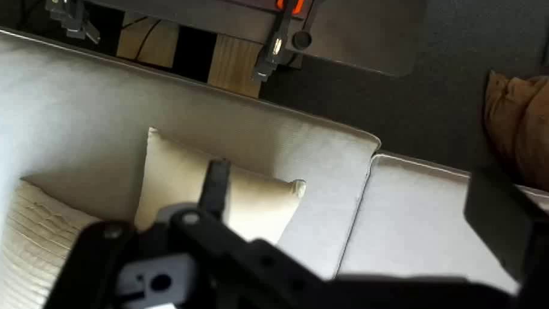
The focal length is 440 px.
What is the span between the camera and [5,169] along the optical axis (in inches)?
30.55

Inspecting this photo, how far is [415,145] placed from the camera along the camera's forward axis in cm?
151.7

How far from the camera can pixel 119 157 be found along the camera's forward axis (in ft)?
2.645

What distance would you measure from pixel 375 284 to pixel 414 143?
58.63 inches

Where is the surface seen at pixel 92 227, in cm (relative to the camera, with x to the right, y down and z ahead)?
(-4.5, 1.8, 10.8)

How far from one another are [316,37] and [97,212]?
503 mm

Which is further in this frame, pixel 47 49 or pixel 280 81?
pixel 280 81

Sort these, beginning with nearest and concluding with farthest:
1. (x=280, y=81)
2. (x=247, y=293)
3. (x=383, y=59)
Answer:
1. (x=247, y=293)
2. (x=383, y=59)
3. (x=280, y=81)

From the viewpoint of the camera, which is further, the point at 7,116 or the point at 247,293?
the point at 7,116

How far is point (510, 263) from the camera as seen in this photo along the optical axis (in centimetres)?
13.6

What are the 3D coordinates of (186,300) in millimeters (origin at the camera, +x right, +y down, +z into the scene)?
(-23, 38, 117)

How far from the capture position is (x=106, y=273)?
0.093m

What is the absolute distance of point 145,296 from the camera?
115 millimetres

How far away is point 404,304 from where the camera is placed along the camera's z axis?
0.299 feet

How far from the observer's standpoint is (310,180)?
83.8 cm

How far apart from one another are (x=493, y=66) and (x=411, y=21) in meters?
0.951

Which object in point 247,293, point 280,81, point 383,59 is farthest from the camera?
point 280,81

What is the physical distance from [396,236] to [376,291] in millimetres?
797

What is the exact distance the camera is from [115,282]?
0.305 feet

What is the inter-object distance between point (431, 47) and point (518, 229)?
148.5 centimetres

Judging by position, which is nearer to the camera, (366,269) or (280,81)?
(366,269)

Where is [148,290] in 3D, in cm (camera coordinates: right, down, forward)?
(-3.3, 3.5, 11.4)
